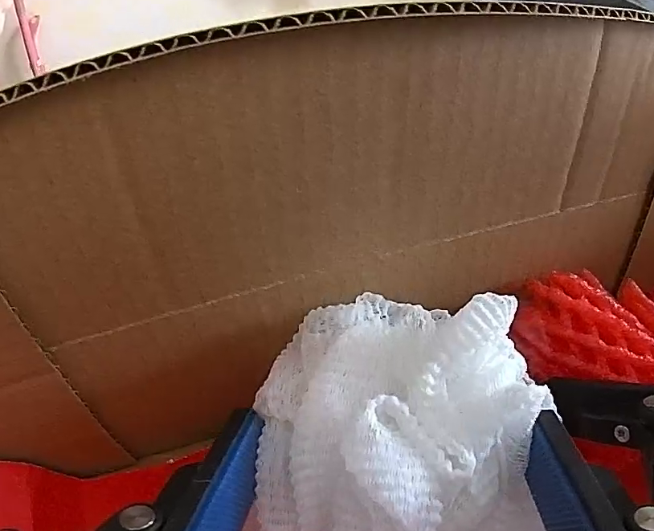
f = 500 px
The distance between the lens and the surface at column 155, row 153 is four inches.
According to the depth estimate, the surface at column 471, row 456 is four inches from the camera.
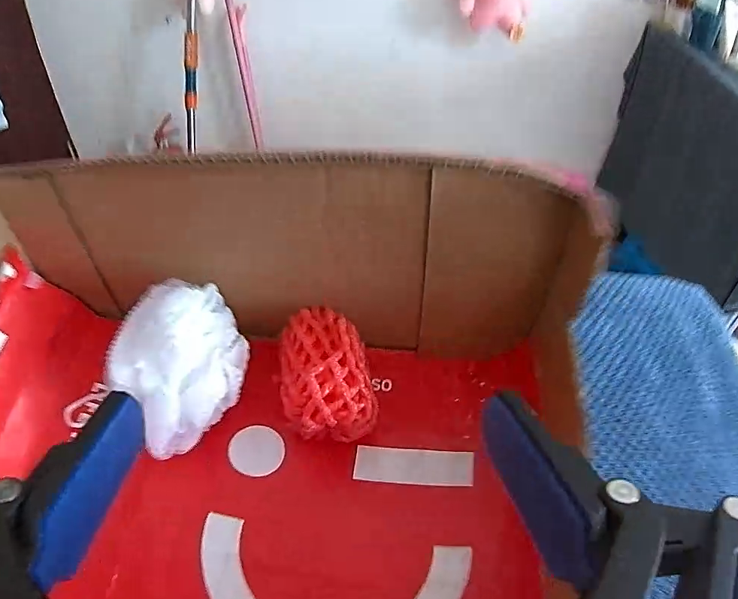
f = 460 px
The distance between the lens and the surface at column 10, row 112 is forty inches.
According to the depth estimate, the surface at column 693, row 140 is thirty inches from the camera.
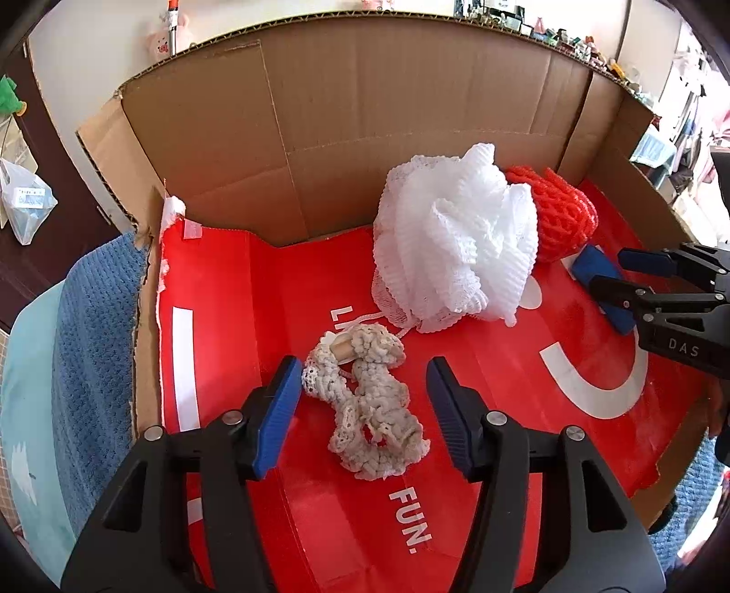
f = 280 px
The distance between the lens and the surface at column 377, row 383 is five inches.
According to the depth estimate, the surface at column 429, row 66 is four inches from the camera.
